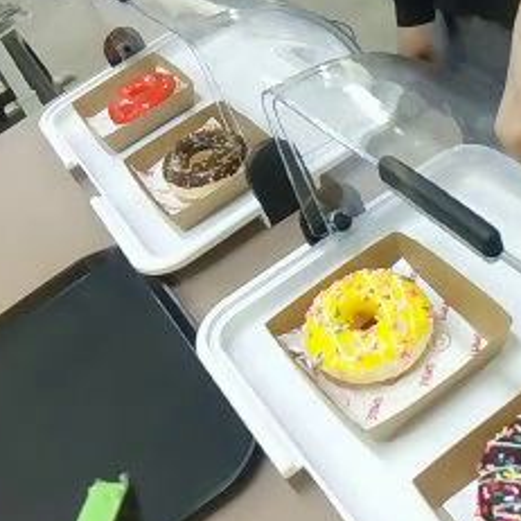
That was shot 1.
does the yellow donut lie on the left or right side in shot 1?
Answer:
right
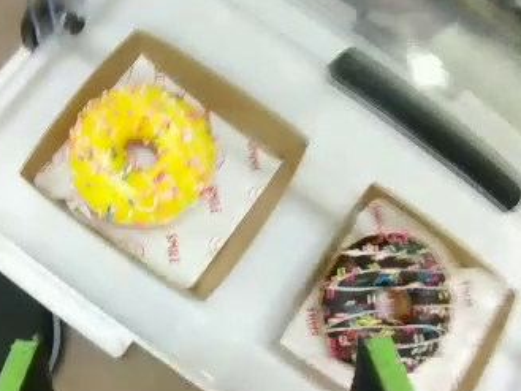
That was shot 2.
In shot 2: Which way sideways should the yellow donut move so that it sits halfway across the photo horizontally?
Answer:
right
